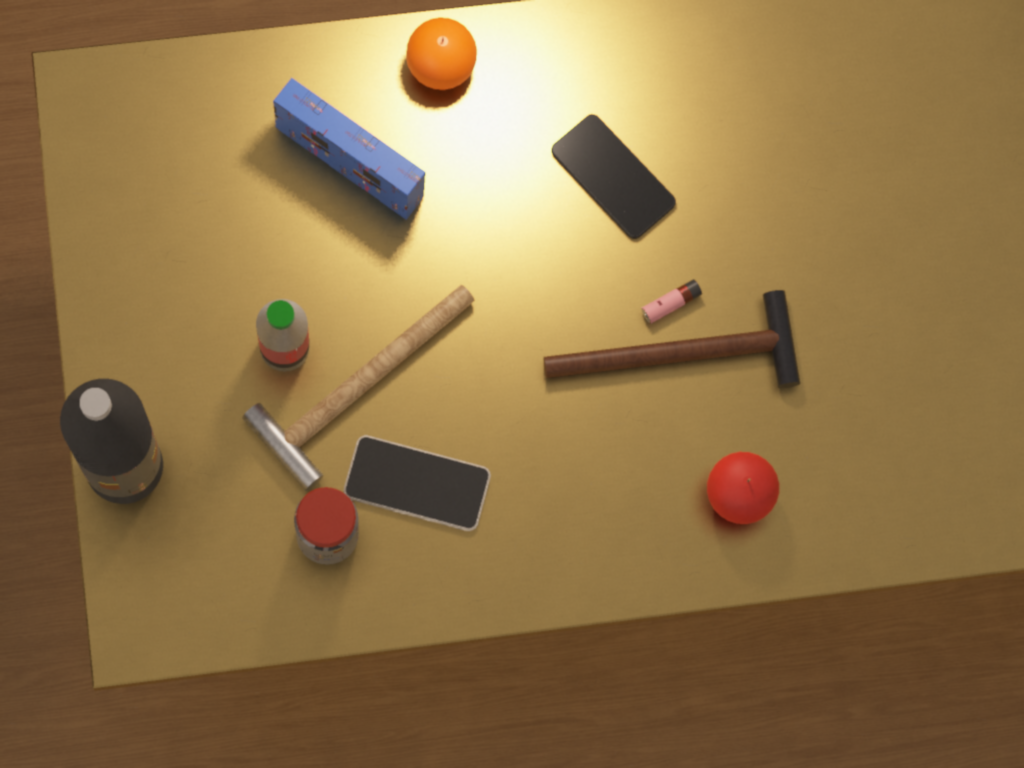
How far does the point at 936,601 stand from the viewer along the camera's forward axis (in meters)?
3.471

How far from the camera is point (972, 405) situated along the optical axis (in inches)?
113.74

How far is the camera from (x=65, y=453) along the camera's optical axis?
3.452 meters

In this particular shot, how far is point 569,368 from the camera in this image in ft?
9.346

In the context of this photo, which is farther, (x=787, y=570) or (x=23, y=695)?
(x=23, y=695)

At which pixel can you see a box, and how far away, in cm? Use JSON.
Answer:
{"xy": [349, 148], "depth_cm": 282.4}

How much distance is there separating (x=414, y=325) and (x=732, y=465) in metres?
0.395

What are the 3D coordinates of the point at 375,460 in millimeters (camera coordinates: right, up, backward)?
(-154, -86, -2826)

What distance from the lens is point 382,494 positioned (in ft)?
9.244

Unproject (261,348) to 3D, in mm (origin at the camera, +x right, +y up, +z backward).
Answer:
(-280, 40, -2805)

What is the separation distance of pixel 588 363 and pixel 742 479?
0.736 ft

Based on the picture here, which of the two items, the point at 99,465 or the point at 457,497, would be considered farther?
the point at 457,497

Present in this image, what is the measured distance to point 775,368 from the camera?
9.416 feet

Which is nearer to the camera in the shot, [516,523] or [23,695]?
[516,523]

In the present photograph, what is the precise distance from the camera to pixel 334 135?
2827 mm

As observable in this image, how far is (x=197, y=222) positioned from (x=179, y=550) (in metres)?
0.383

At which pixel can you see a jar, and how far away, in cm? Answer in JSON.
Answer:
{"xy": [326, 525], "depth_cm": 270.0}

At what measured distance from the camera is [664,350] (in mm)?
2858

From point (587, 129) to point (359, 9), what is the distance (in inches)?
31.48
